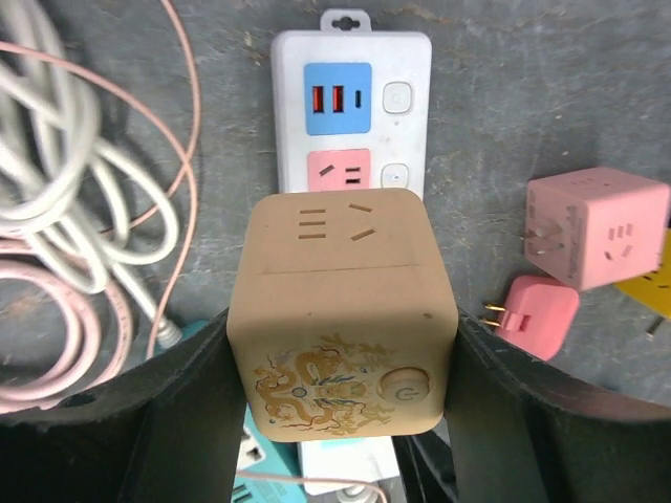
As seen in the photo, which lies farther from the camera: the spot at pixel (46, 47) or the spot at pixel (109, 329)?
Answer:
spot at pixel (109, 329)
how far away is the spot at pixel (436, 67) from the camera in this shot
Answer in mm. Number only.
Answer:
260
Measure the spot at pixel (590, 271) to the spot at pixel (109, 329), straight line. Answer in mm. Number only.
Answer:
291
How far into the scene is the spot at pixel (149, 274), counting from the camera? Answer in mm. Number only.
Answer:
266
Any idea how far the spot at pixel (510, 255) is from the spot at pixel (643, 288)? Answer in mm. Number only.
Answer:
109
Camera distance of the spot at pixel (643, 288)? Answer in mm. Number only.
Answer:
330
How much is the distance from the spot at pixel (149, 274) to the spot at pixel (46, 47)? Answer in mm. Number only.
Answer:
123
